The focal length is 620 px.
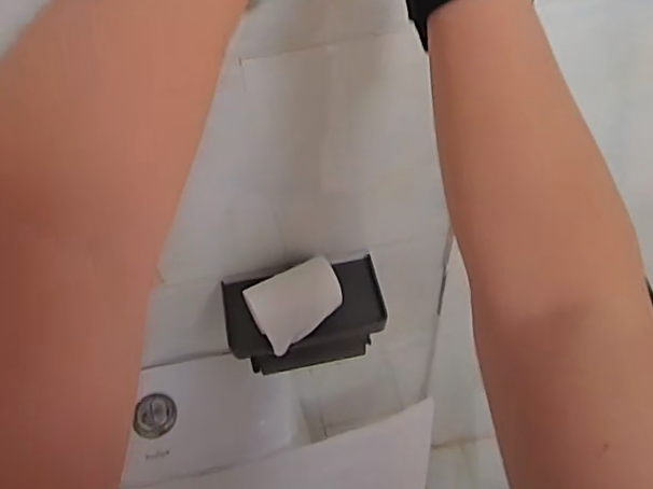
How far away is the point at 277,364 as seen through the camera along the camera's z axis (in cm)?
72.5

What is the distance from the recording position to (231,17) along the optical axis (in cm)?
27.1

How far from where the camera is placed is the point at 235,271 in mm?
719

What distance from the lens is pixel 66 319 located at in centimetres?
20.6

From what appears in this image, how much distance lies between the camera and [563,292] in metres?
0.30

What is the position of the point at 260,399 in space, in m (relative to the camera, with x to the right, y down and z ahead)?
(-0.092, 0.215, 0.868)

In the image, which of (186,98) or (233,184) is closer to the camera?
(186,98)

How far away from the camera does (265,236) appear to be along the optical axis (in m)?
0.71

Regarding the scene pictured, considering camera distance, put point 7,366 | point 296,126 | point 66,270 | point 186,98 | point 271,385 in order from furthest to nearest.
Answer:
point 271,385, point 296,126, point 186,98, point 66,270, point 7,366

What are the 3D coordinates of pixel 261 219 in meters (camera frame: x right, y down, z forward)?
(-0.073, -0.028, 0.696)

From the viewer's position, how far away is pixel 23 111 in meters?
0.21

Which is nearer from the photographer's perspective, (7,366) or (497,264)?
(7,366)

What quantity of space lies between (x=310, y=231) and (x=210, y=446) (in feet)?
1.13

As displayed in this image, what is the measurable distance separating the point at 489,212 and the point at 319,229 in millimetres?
402

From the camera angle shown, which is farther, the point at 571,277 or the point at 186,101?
the point at 571,277

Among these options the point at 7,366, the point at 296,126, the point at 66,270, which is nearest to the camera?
the point at 7,366

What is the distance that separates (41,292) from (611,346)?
0.24 metres

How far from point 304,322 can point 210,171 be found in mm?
190

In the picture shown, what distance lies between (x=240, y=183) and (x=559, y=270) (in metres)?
0.43

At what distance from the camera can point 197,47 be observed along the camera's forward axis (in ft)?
0.83

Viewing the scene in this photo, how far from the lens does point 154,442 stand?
806 millimetres

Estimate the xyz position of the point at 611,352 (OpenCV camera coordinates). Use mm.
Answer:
(131, 50, 287)
